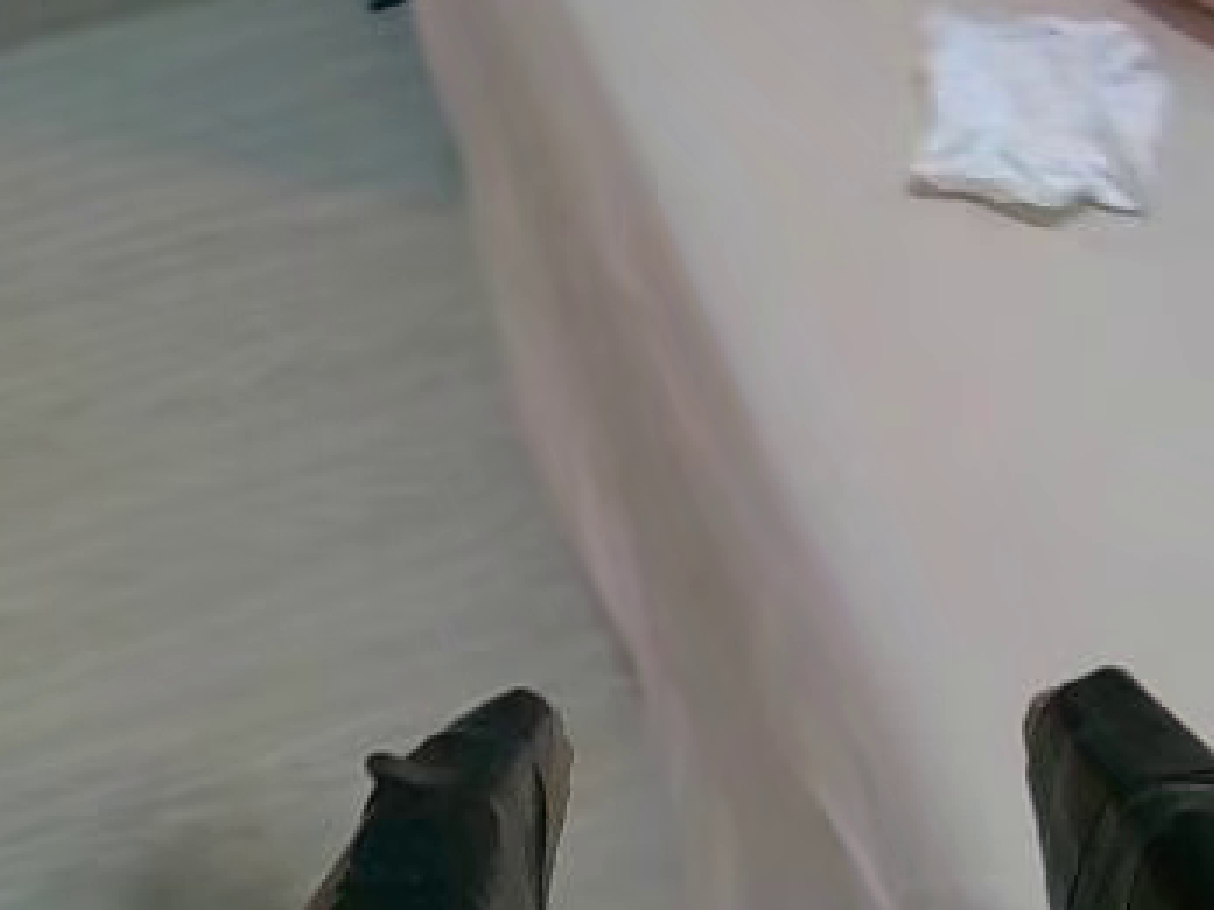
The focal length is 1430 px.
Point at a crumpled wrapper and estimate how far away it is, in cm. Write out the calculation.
Position in the image: (1033, 113)
Opposite edges: (924, 102), (1164, 126)
Span in the image = √((1164 - 924)² + (126 - 102)²) = 241 px
Actual span ≈ 6.9 cm
Depth = focal length × actual span / span in the image = 1430 × 6.9 / 241 = 40.9 cm
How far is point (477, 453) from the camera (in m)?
0.912
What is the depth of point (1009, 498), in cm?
35.2
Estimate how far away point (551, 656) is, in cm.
83.6
